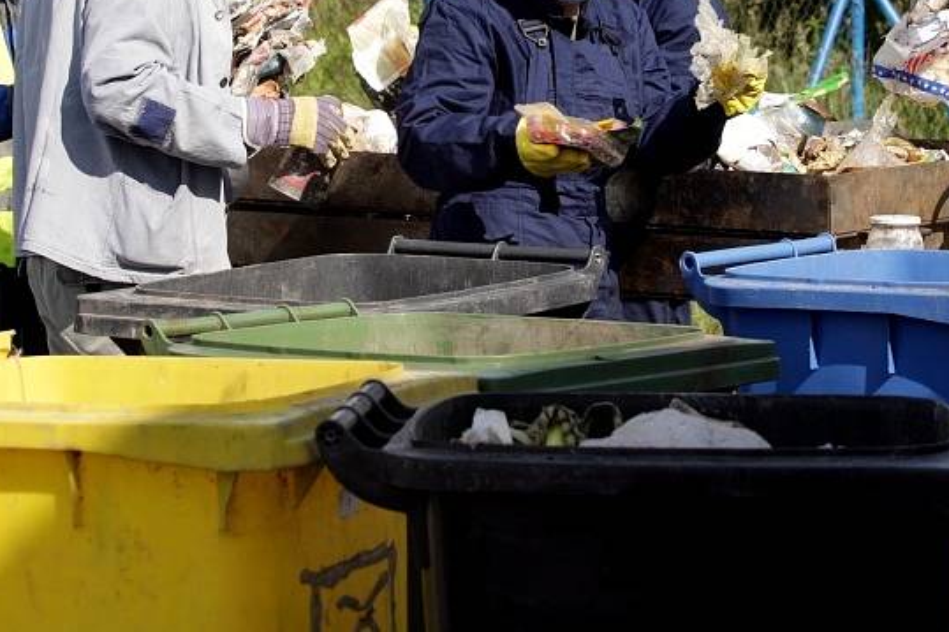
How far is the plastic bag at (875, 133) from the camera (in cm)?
548.4
